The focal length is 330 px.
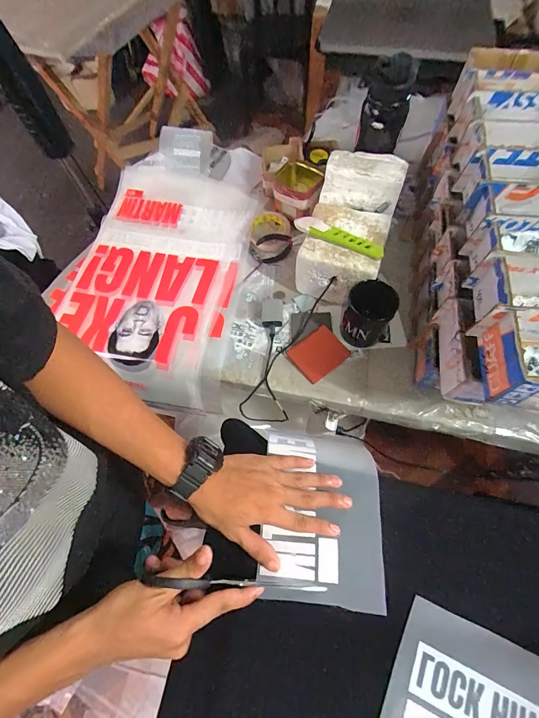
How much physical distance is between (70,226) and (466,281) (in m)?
1.231

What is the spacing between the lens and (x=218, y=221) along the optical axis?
76.3cm

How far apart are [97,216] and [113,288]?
1.967 feet

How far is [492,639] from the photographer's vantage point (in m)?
0.328

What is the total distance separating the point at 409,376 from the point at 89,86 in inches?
106.94

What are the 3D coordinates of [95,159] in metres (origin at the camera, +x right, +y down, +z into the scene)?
(-0.904, -1.039, 1.721)

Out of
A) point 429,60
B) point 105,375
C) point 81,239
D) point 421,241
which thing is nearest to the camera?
point 105,375

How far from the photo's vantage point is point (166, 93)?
222.8 centimetres

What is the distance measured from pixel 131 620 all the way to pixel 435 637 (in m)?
0.291

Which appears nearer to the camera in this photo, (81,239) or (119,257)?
(119,257)

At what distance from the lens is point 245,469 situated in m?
0.377

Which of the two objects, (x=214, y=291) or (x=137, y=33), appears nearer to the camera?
(x=214, y=291)

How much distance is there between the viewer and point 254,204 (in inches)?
30.32

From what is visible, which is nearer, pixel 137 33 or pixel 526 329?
pixel 526 329

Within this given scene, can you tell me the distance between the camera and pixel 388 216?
1.980 ft

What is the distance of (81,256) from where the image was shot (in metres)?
0.725

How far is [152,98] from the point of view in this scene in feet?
7.201

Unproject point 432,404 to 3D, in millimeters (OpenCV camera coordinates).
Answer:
(275, 77, 558)

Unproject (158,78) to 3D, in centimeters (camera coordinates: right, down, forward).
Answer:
(-73.2, -184.0, 217.3)

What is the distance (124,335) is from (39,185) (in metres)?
0.737

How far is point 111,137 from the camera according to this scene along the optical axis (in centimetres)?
155.0

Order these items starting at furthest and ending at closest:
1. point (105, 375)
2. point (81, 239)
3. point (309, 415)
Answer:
1. point (81, 239)
2. point (309, 415)
3. point (105, 375)

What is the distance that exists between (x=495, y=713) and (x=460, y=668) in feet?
0.133
